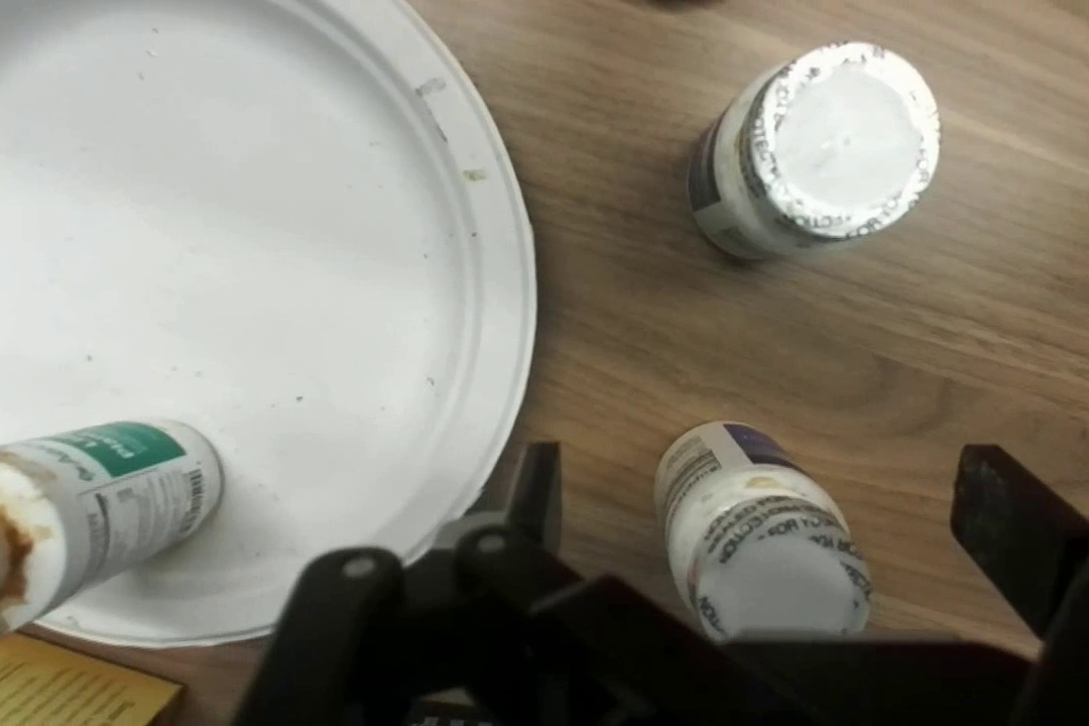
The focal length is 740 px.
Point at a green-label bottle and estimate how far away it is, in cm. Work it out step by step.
Location: (125, 494)
Edges: (72, 431), (103, 581)
Size in pixels = sqrt((103 - 72)**2 + (581 - 431)**2) = 153 px
Real size ~ 4.0 cm
Depth = focal length * real size / size in pixels = 740 * 4.0 / 153 = 19.3 cm
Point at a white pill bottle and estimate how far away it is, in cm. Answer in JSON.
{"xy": [725, 494], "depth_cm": 18.1}
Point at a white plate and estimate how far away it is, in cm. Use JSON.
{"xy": [276, 252], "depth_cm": 23.1}
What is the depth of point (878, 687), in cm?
8.7
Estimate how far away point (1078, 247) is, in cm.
24.2
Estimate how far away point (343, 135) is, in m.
0.226
